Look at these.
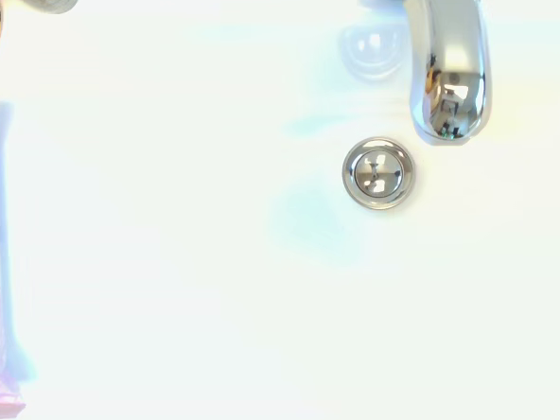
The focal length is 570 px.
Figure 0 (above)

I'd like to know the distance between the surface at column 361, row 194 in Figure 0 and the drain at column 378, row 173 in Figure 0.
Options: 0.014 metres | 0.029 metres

0.014 metres

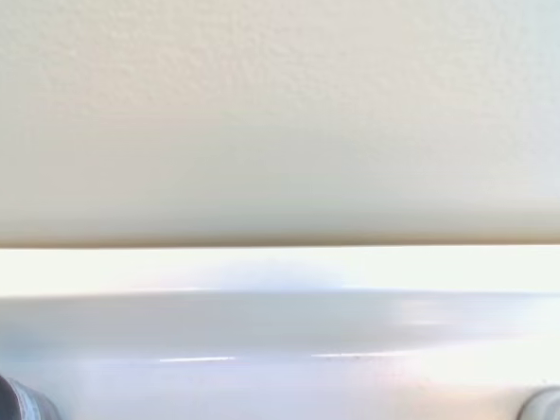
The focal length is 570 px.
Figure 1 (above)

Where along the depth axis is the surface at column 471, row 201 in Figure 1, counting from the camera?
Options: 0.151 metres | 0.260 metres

0.260 metres

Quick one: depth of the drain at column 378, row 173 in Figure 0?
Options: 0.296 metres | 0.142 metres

0.296 metres

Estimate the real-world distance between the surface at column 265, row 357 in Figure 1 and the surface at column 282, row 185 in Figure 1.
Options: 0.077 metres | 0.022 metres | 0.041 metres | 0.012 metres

0.077 metres

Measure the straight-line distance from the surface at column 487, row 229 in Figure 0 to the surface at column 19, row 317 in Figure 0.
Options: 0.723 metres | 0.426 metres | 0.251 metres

0.251 metres

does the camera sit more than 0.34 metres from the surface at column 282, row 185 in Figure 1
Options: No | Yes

No

